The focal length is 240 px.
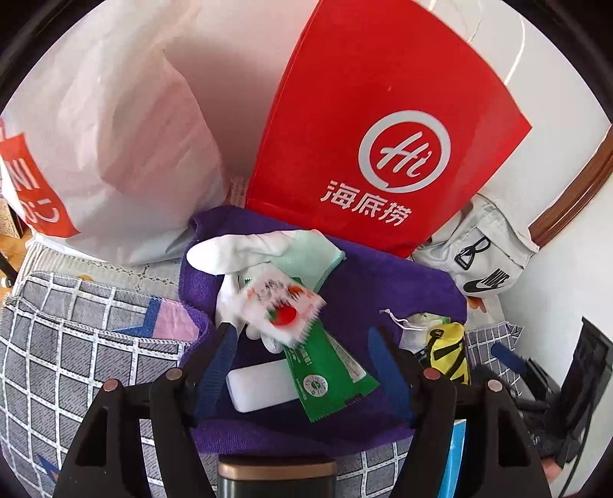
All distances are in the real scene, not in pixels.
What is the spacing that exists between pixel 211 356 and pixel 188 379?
0.052 ft

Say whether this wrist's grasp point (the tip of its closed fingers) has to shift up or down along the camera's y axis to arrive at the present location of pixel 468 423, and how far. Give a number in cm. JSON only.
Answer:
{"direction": "down", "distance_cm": 2.5}

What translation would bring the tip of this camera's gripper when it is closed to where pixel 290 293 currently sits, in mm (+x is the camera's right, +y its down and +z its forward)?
(-10, -14, 55)

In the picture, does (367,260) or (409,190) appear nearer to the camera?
(409,190)

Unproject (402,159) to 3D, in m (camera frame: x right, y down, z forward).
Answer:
(0.084, -0.091, 0.173)

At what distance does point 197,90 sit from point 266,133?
5.48 inches

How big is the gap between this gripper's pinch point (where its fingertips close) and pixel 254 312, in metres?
0.050

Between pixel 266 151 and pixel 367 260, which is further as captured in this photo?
pixel 367 260

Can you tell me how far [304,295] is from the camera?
187 mm

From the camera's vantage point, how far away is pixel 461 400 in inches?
2.43

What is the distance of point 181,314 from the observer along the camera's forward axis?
18.8 centimetres

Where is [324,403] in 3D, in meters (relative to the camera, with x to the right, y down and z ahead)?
(0.013, 0.085, 0.128)

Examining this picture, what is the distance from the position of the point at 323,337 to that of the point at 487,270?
0.325m

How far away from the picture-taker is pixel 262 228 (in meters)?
0.226

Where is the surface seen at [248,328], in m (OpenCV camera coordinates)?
(-0.046, 0.052, 0.190)

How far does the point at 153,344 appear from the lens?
0.164 metres

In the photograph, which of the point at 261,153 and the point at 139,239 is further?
the point at 261,153

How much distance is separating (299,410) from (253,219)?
18.3 cm

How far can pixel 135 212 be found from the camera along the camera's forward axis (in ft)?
0.397

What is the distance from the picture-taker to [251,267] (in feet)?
0.640

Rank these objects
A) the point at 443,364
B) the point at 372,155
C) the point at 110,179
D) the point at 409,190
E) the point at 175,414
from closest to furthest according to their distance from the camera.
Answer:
1. the point at 175,414
2. the point at 110,179
3. the point at 372,155
4. the point at 409,190
5. the point at 443,364

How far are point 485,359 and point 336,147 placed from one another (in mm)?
446

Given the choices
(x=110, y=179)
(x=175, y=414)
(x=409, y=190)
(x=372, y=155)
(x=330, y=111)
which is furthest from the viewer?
(x=409, y=190)

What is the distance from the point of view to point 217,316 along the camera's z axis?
0.556ft

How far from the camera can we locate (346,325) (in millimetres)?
243

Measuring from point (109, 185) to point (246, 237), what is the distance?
0.117 metres

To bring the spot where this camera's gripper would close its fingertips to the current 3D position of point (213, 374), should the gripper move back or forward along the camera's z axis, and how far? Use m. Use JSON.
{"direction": "back", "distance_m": 0.050}
